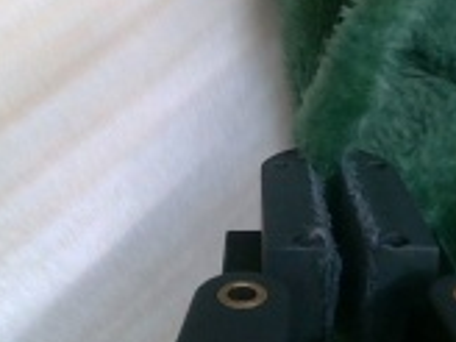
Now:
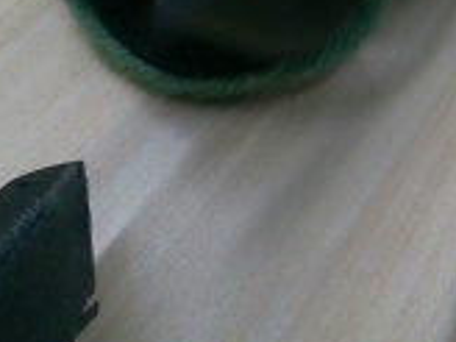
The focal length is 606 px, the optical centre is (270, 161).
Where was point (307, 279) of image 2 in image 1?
out of view
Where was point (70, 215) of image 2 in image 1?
on the gripper
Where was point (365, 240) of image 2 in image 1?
out of view
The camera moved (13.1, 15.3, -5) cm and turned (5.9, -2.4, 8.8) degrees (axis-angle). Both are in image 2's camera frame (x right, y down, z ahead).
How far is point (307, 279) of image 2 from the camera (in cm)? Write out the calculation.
In image 1: out of view, so can't triangulate
Estimated depth ≈ 10.4 cm
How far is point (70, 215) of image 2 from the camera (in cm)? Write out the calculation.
In image 1: it moves with the camera, so can't triangulate
Estimated depth ≈ 8.3 cm
